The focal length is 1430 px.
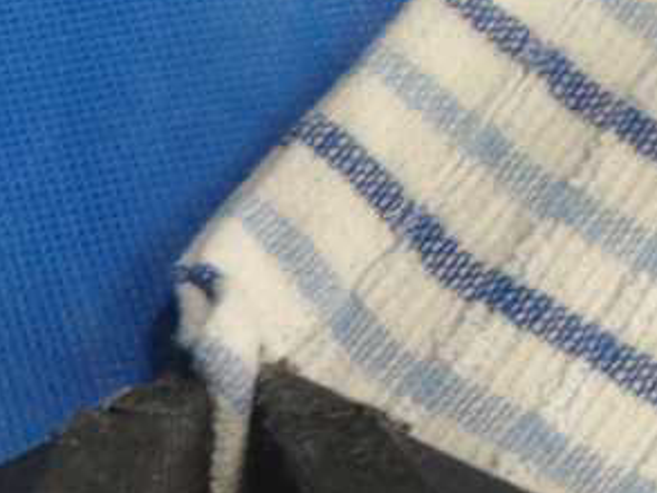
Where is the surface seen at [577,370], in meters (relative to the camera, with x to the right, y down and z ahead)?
(0.028, 0.014, 0.166)

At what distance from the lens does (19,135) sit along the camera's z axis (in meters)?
0.167

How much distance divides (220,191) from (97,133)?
0.64 inches

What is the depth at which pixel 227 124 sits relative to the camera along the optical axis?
0.557 feet

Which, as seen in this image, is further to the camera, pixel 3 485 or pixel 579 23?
pixel 579 23

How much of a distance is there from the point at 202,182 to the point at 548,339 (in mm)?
44

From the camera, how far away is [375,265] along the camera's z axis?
0.560 ft

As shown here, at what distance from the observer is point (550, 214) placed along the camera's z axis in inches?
6.81

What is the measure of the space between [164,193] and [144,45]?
0.063 ft

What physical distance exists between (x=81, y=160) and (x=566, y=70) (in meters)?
0.060

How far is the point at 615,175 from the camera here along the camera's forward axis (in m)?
0.175

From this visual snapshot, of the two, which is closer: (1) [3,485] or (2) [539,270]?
(1) [3,485]

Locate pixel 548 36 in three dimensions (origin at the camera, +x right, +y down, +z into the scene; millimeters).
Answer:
(27, -26, 181)

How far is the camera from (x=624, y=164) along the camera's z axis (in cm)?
17.5

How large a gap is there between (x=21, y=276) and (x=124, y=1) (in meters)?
0.037

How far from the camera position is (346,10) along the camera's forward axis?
0.177m

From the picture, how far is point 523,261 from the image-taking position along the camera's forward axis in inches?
6.73

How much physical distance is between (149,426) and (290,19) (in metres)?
0.072

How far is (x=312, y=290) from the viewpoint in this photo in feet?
0.552

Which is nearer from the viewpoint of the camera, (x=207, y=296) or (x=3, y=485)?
(x=3, y=485)

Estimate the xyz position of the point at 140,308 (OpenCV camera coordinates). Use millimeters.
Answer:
(-21, 7, 160)
